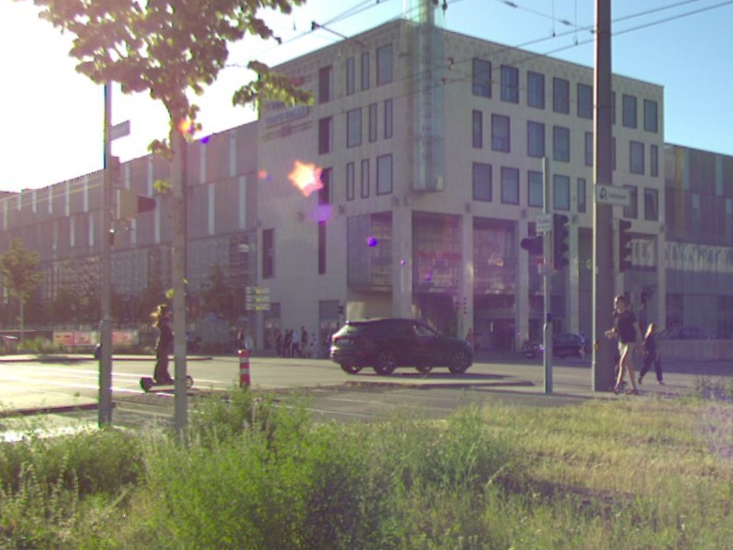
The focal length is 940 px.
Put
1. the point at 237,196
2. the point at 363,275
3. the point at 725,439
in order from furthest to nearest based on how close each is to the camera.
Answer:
the point at 237,196
the point at 363,275
the point at 725,439

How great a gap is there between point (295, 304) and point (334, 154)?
11.1 m

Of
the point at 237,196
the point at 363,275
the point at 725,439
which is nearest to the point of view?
the point at 725,439

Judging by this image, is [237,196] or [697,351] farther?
[237,196]

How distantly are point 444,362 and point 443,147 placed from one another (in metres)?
34.9

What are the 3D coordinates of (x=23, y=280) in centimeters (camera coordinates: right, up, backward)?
(-1792, -31, -5237)

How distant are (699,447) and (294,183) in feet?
201

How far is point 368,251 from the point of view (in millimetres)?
62473

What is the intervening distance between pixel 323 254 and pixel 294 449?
191 ft

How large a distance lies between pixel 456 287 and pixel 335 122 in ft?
45.6

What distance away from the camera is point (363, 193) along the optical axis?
63.3m

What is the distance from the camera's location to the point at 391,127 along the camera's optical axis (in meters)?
60.7

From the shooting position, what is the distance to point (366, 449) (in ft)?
30.9

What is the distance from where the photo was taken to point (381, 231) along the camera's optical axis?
62.8m

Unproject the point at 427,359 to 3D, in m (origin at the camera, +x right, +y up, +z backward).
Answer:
(1.91, -2.53, -28.81)

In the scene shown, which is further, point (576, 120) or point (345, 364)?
point (576, 120)

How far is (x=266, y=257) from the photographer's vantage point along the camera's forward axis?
7318 centimetres

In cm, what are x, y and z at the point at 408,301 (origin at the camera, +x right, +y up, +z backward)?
(278, -162, -5982)

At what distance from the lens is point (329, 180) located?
66.9 m

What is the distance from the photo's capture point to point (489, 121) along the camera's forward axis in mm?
64399

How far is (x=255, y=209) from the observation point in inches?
2938

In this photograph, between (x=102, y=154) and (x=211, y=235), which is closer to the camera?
(x=102, y=154)

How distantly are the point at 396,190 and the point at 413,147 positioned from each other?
2.89 meters
